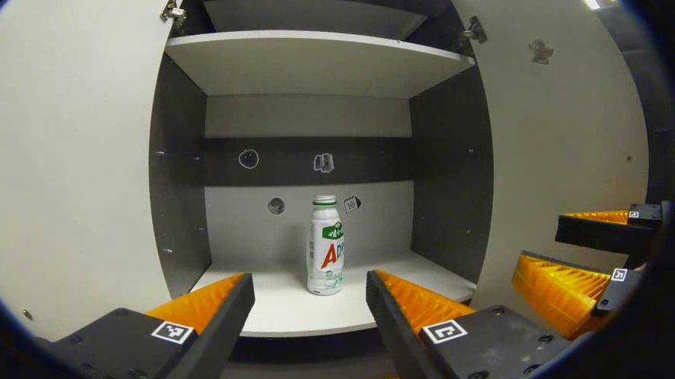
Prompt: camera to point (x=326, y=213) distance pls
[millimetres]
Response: 394 millimetres

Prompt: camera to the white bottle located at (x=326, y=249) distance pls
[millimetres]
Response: 396 millimetres

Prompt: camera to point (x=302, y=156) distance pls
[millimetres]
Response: 535 millimetres

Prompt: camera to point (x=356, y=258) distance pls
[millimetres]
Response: 593 millimetres

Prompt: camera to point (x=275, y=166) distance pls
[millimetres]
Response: 524 millimetres

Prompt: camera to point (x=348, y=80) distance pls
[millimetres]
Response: 433 millimetres

